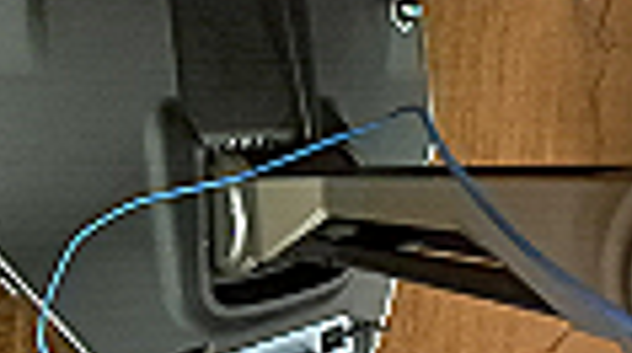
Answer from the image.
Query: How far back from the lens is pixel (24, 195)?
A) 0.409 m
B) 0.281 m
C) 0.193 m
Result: A
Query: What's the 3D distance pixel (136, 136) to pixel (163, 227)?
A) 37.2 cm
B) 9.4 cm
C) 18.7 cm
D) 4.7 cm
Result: B
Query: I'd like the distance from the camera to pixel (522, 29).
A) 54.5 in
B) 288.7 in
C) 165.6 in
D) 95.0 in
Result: A
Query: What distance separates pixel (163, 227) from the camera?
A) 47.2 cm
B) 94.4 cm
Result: A
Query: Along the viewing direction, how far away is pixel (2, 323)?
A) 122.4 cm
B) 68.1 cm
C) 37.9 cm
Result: B
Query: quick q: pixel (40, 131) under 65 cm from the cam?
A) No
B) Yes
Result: B
